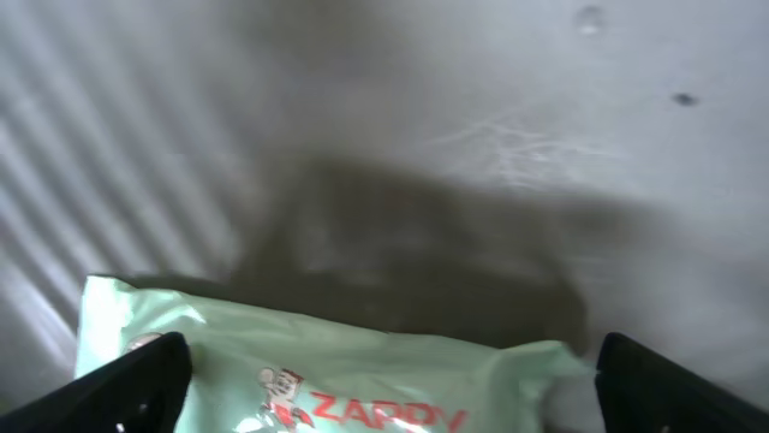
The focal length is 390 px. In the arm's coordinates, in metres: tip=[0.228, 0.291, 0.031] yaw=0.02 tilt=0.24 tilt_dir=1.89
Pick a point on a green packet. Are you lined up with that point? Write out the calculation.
Green packet: pixel (297, 373)
Where the gripper would land: (382, 355)
Gap right in the image ≈ -0.019 m
Gap up in the image ≈ 0.000 m
Image right, in the arm's axes = (cos(yaw), sin(yaw)) = (cos(0.02), sin(0.02)) = (1.000, 0.020)
Image up, in the arm's axes = (-sin(yaw), cos(yaw)) = (-0.020, 1.000)
Move = gap right × image right + gap up × image up = -0.019 × (1.000, 0.020) + 0.000 × (-0.020, 1.000) = (-0.019, 0.000) m
Target = tip + move = (0.228, 0.291) + (-0.019, 0.000) = (0.209, 0.291) m
Distance to move = √((-0.019)² + 0.000²) = 0.019 m
Lined up (within 0.02 m)? 0.019 < 0.02, so yes
